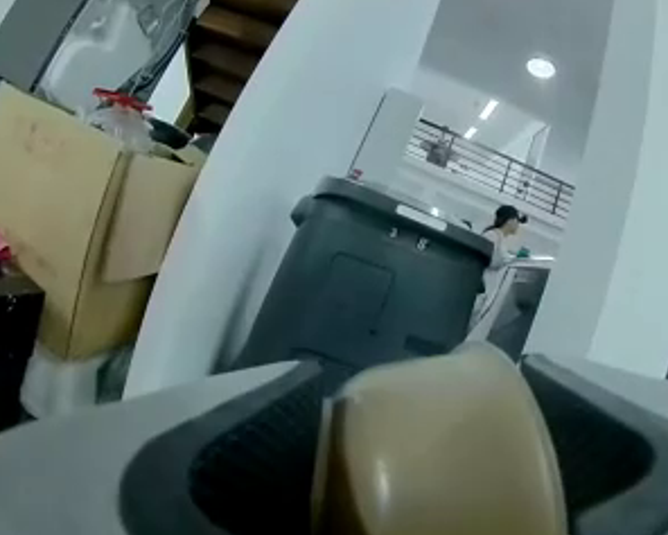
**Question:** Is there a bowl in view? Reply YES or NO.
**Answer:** YES

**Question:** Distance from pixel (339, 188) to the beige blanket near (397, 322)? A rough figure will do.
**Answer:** This photo doesn't show any beige blanket.

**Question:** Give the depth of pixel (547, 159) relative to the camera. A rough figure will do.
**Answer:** ~5.2 m

